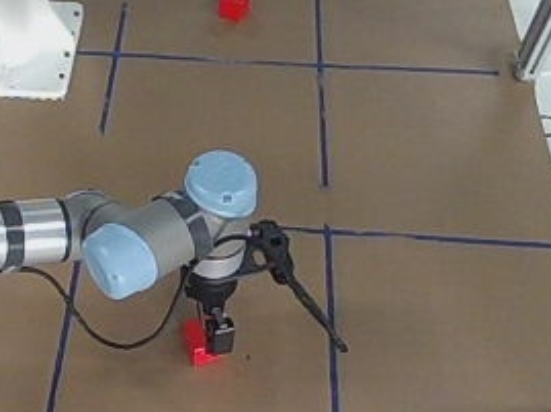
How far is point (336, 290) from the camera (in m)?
1.18
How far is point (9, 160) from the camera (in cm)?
132.6
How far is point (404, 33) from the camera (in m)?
1.52
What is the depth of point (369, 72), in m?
1.46
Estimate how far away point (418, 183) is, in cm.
130.0
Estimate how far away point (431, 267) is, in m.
1.20
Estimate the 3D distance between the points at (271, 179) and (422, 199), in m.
0.26
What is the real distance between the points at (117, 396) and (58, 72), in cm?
66.4
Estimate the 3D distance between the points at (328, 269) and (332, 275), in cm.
1.2
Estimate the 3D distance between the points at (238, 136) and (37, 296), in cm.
46.4
